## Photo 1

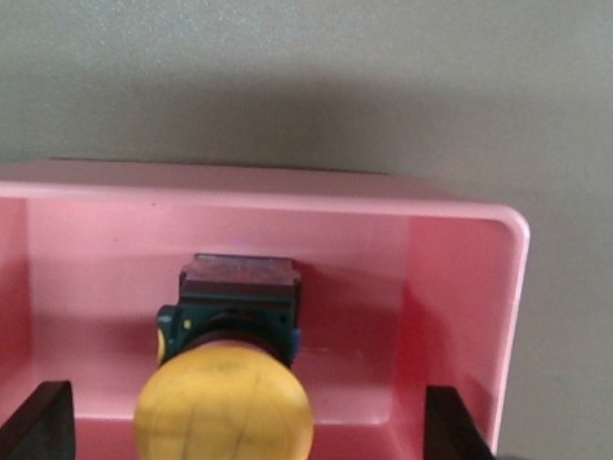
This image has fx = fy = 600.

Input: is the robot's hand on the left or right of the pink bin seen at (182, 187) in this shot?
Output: right
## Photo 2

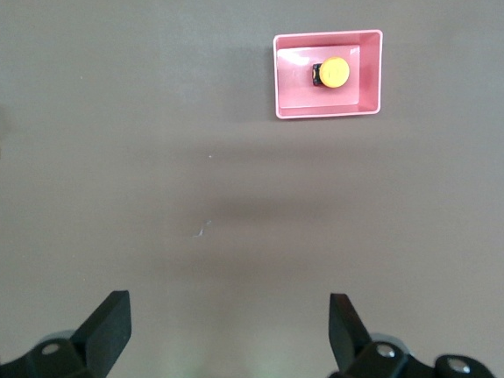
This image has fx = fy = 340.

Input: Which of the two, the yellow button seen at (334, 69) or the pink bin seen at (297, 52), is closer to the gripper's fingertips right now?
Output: the yellow button
